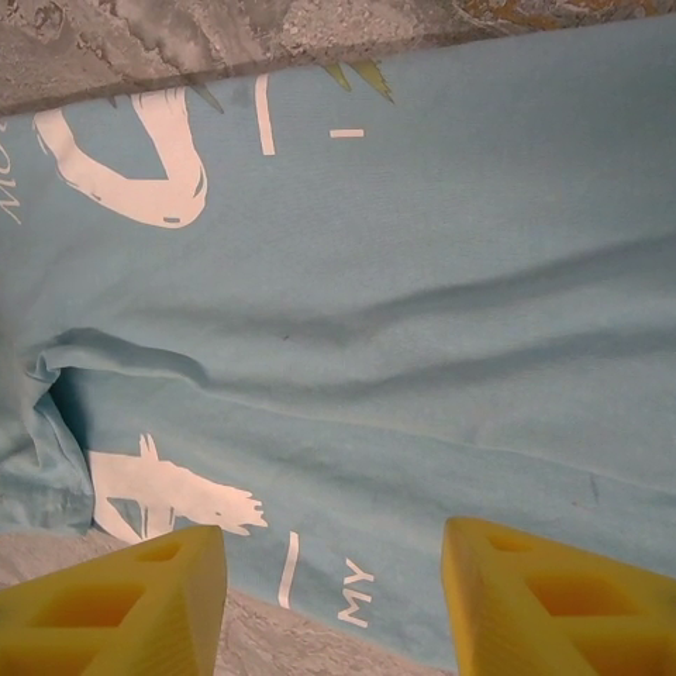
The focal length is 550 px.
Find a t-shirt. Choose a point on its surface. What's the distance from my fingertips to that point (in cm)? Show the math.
Where the fingertips would meet: pixel (333, 546), depth ≈ 9.3 cm
T-shirt: pixel (466, 311), depth ≈ 17.6 cm
Forward = object depth − fingertip depth = 17.6 − 9.3 = 8.3 cm
Right of the fingertips ≈ 4.4 cm
Down from the fingertips ≈ -4.4 cm
Straight-line distance = √(forward² + right² + down²) = √(8.3² + 4.4² + (-4.4)²) = 10.4 cm
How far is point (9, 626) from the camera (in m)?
0.062
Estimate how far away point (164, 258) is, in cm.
24.0
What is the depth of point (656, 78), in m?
0.139
